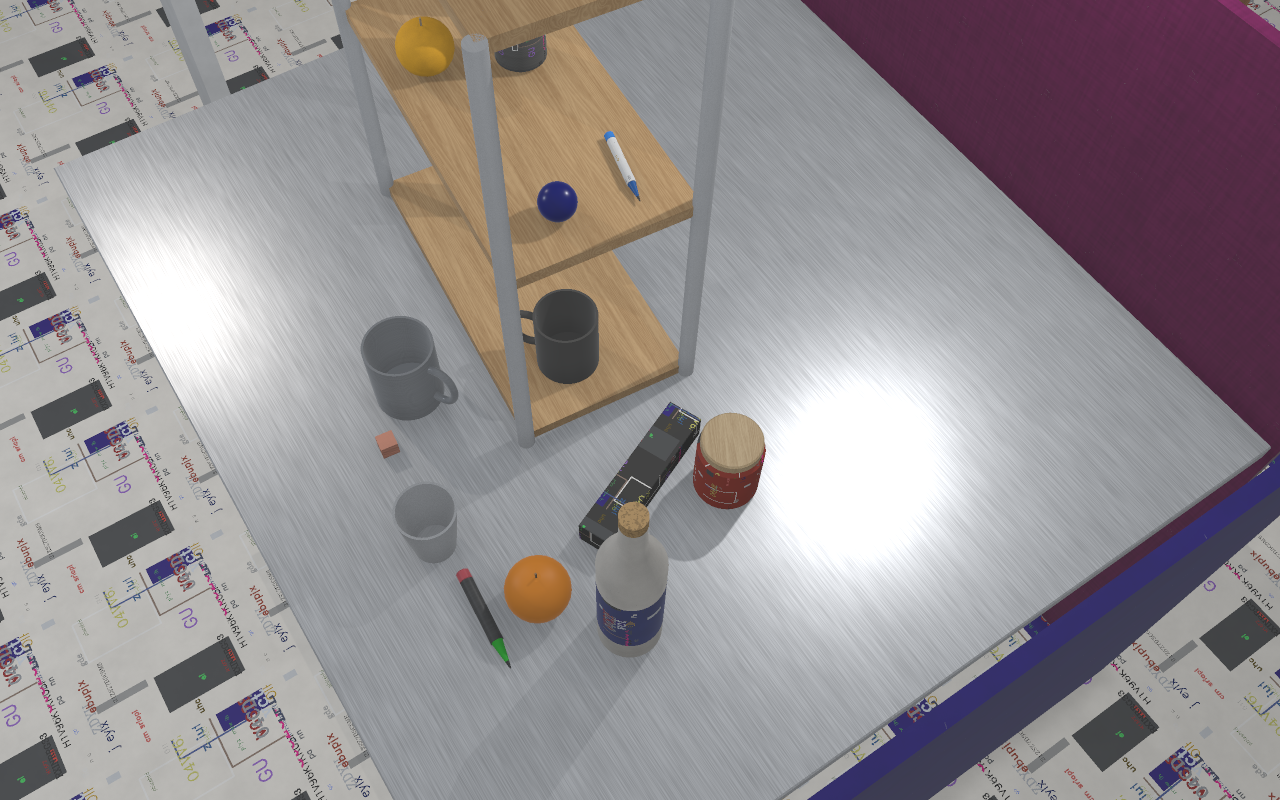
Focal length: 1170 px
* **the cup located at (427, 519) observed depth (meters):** 1.41
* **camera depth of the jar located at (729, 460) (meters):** 1.35
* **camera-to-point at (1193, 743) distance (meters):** 2.08
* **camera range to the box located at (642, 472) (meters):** 1.42
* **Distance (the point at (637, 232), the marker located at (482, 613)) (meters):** 0.47
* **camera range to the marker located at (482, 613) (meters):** 1.35
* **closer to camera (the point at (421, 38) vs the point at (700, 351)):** point at (421, 38)
